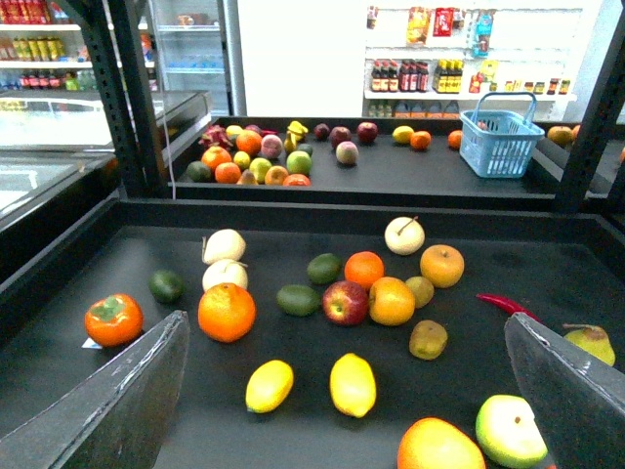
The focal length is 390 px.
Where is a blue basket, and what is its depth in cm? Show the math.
Location: (502, 143)
Endpoints: (462, 135), (544, 135)
Span in the image = 544 − 462 = 82 px
Actual span ≈ 27.3 cm
Depth = focal length × actual span ÷ span in the image = 390 × 27.3 ÷ 82 = 129.8 cm
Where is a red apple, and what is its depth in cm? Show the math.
Location: (344, 301)
Endpoints: (345, 279), (345, 325)
Span in the image = 325 − 279 = 46 px
Actual span ≈ 8.0 cm
Depth = focal length × actual span ÷ span in the image = 390 × 8.0 ÷ 46 = 67.8 cm
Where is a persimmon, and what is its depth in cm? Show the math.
Location: (113, 319)
Endpoints: (105, 297), (121, 344)
Span in the image = √((121 − 105)² + (344 − 297)²) = 50 px
Actual span ≈ 8.3 cm
Depth = focal length × actual span ÷ span in the image = 390 × 8.3 ÷ 50 = 64.7 cm
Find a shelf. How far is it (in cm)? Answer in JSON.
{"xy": [547, 263], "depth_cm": 86.1}
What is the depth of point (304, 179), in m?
1.15
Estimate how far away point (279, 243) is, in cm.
93.8
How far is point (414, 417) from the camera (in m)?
0.54
